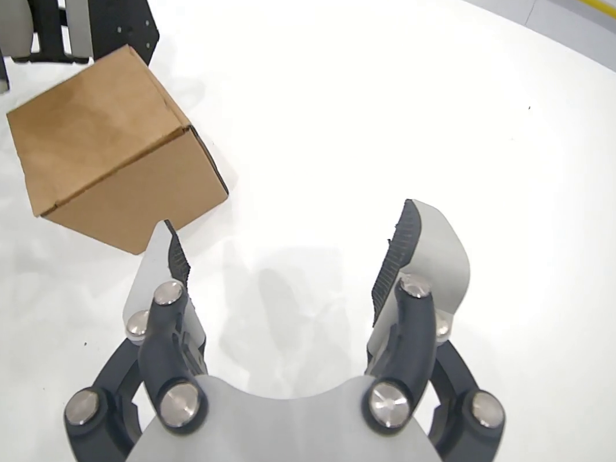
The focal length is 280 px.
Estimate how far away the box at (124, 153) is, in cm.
13.1
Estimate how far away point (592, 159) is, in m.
0.21
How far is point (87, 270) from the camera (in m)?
0.20
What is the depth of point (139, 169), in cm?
14.5
